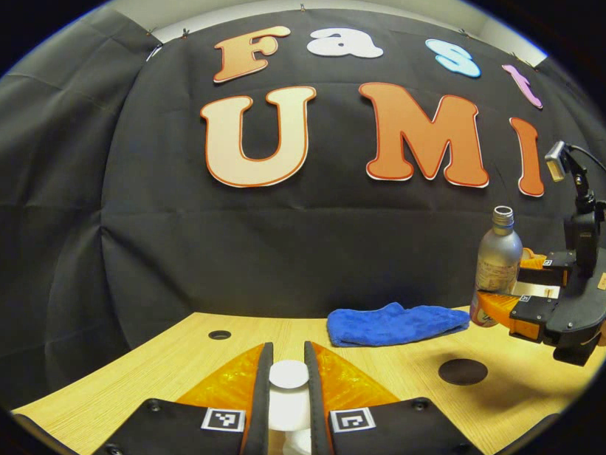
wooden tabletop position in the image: 179,374
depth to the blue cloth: 47.7 centimetres.
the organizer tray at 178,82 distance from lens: Can't see any organizer tray.
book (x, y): Book not found.
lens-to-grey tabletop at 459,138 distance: Grey tabletop not found.
